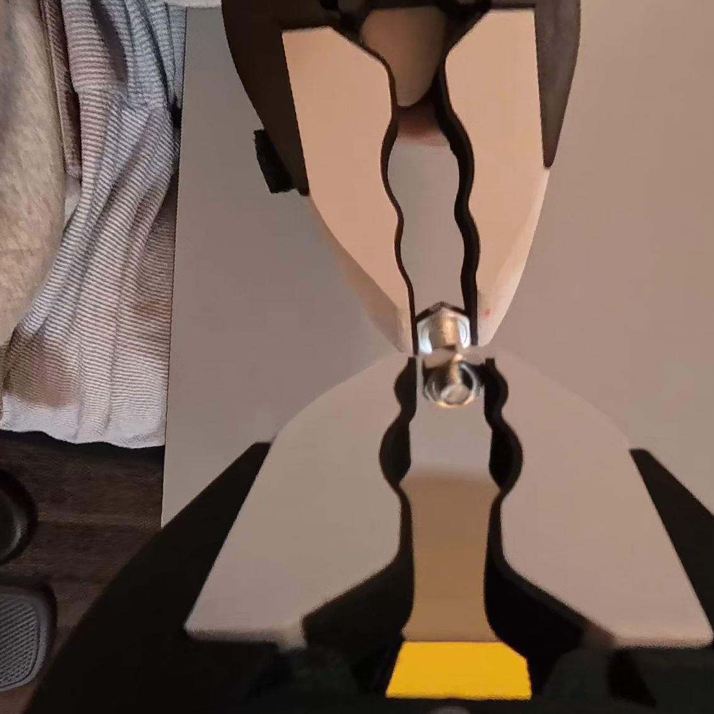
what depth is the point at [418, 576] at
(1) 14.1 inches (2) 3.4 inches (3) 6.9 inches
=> 1
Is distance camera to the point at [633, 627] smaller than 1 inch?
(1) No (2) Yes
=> 1
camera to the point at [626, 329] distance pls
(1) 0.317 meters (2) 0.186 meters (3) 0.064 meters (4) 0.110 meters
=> 1
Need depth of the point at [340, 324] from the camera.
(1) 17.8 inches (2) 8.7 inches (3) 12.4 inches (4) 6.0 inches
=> 3
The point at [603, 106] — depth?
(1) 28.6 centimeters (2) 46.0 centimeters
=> 1
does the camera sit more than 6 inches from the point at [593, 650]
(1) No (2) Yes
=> 1
